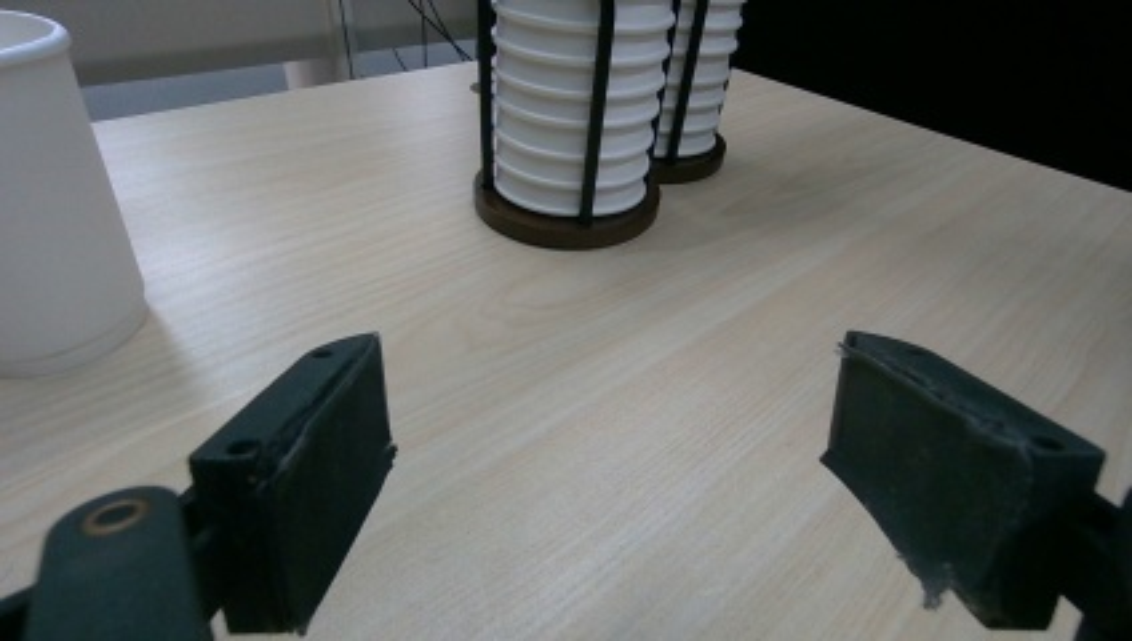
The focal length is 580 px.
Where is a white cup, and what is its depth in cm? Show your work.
Position in the image: (73, 300)
Endpoints: (73, 73), (73, 367)
Size in the image = 367 − 73 = 294 px
True size ≈ 10.4 cm
Depth = focal length × true size / size in the image = 580 × 10.4 / 294 = 20.5 cm
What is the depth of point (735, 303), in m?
0.275
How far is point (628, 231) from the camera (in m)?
0.307
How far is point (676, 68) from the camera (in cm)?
32.7
